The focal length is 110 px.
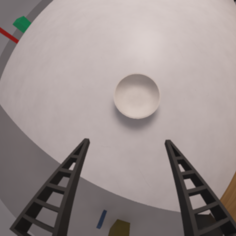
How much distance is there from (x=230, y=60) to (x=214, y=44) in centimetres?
7.3

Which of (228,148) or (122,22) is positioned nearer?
(228,148)

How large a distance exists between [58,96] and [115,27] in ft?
0.786

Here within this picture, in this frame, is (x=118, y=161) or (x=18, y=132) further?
(x=18, y=132)

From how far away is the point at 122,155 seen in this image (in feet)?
0.756

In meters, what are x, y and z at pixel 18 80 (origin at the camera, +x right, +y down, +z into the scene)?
(-0.377, -0.136, 0.298)

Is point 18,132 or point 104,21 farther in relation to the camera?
point 18,132

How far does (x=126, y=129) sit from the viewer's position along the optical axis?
0.760ft

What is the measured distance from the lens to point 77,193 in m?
1.223

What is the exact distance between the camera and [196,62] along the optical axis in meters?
0.212

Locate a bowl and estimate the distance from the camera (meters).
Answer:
(136, 95), 0.227 meters

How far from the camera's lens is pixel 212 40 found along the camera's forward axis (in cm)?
20.3

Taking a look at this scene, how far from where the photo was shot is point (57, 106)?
0.259m

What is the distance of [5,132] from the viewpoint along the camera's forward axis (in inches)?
59.85

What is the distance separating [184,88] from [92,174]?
0.285 m

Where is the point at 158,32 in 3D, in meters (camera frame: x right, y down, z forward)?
(0.101, -0.227, 0.229)

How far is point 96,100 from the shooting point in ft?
0.800

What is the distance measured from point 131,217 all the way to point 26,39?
193.7 cm
